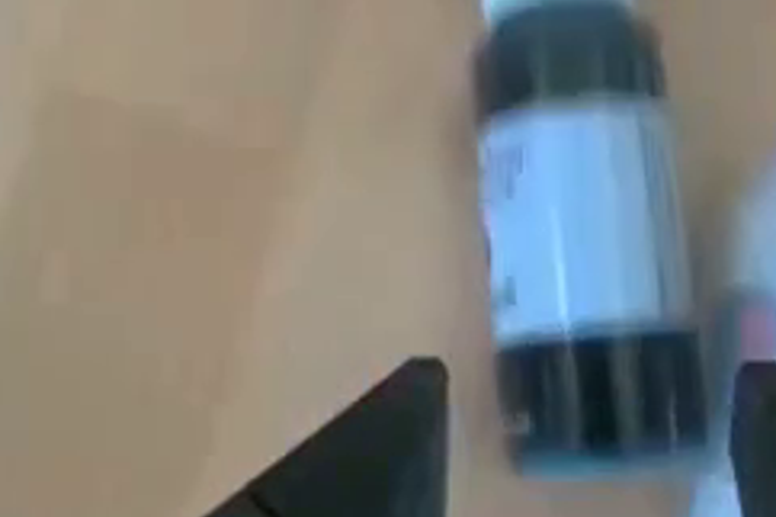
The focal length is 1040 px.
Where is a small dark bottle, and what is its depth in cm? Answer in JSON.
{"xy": [594, 316], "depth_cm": 16.4}
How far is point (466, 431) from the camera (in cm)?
19.0
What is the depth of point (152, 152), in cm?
18.8
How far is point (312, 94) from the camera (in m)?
0.195
